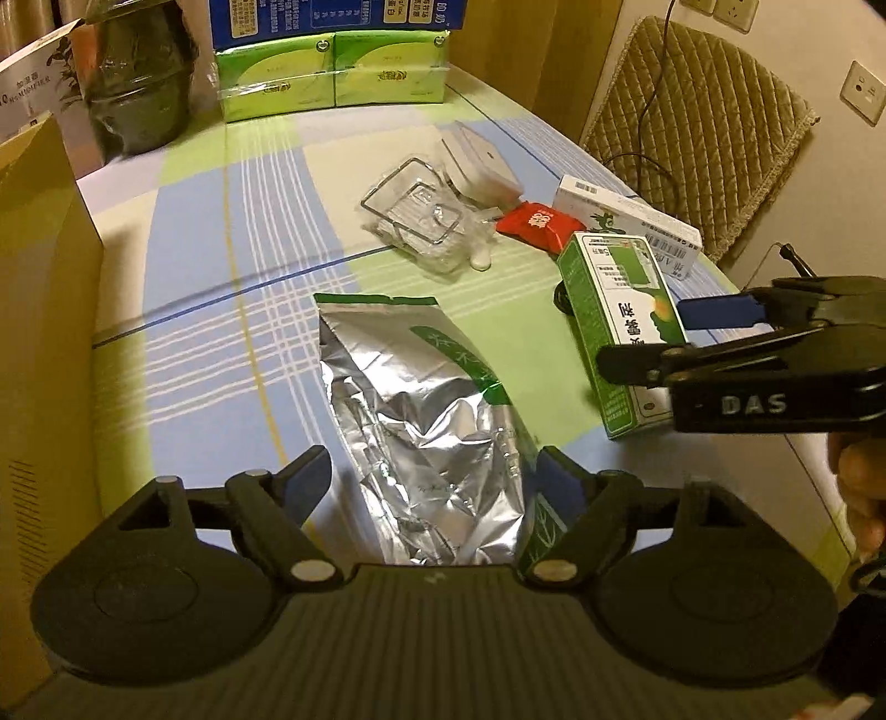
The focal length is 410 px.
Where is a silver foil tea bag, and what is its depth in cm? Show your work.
Location: (421, 399)
Edge pixels: (345, 445), (511, 403)
Span in pixels = √((511 - 345)² + (445 - 403)²) = 171 px
True span ≈ 5.8 cm
Depth = focal length × true span / span in pixels = 410 × 5.8 / 171 = 13.9 cm
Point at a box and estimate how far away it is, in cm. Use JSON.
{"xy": [621, 310], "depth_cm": 20.0}
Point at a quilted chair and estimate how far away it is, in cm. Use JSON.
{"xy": [698, 111], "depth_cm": 56.0}
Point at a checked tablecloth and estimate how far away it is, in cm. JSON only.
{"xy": [222, 310], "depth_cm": 23.2}
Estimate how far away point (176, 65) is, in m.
0.29
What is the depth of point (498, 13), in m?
0.55
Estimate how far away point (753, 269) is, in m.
0.64
